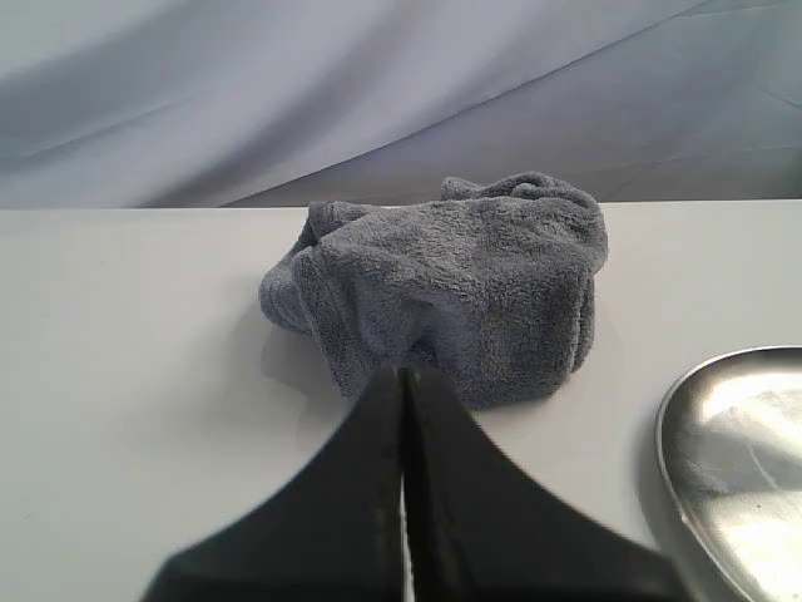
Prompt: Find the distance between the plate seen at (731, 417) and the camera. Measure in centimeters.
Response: 37.7

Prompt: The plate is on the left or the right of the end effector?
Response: right

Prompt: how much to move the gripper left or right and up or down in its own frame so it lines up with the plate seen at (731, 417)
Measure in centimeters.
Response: right: 20.0, down: 14.2

